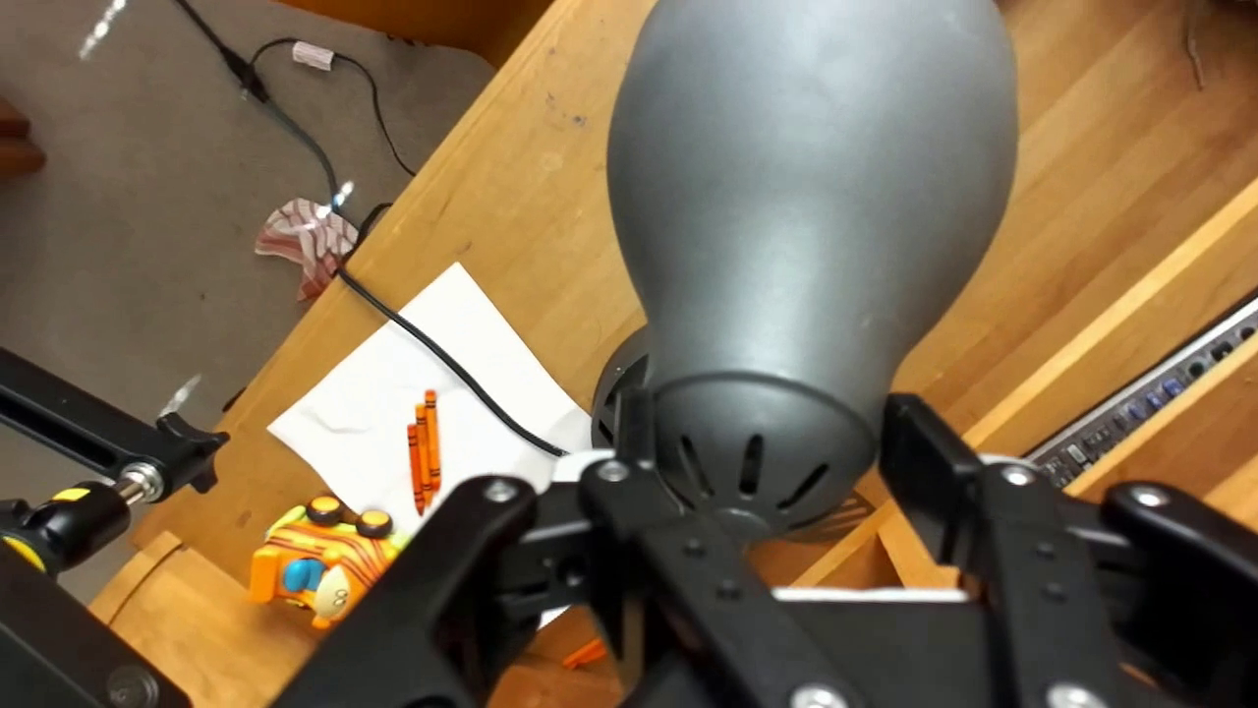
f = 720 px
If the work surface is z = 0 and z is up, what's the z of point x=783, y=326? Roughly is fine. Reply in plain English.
Its height is 393 mm.
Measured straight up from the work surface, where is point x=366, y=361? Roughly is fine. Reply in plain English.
Its height is 0 mm.
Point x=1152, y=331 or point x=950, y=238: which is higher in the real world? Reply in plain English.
It's point x=950, y=238.
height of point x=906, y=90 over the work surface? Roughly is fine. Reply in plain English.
Its height is 371 mm.
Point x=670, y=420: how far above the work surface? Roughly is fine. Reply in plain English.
Its height is 398 mm.
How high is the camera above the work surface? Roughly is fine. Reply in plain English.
The camera is at 545 mm.
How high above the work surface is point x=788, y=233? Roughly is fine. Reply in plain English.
Its height is 382 mm.
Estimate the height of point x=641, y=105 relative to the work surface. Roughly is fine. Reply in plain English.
Its height is 349 mm.
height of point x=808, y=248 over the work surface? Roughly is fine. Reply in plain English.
It's 384 mm up.
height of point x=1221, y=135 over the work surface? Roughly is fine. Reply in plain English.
It's 0 mm up.
